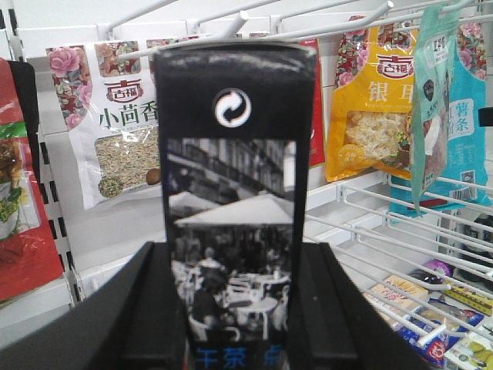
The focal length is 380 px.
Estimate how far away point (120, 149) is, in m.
0.431
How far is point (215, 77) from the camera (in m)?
0.076
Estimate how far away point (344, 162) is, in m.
0.694
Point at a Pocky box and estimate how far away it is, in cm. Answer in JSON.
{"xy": [235, 100], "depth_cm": 7.7}
